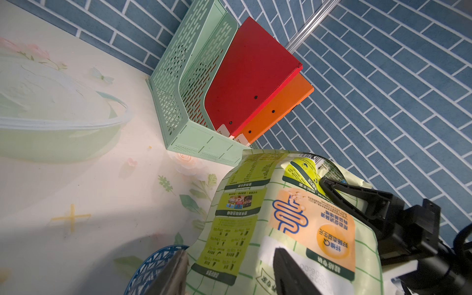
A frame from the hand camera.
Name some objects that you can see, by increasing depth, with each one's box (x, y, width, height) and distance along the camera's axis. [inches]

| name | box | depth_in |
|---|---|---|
| blue plastic basket | [124, 245, 65, 50] | 6.4 |
| red binder | [205, 17, 97, 119] | 16.7 |
| orange binder | [241, 74, 73, 70] | 18.7 |
| translucent green plastic container | [148, 0, 102, 166] | 21.4 |

